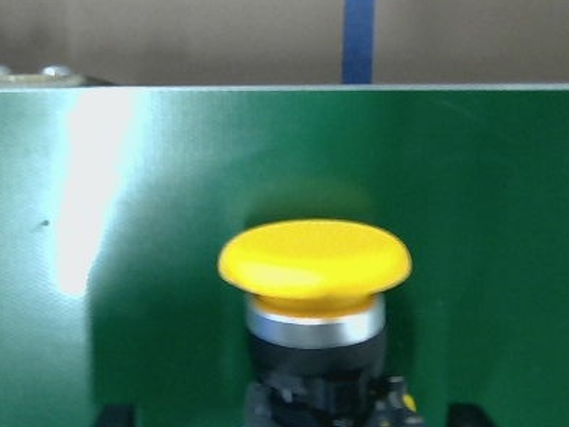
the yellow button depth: 13.5 cm
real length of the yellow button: 4.1 cm
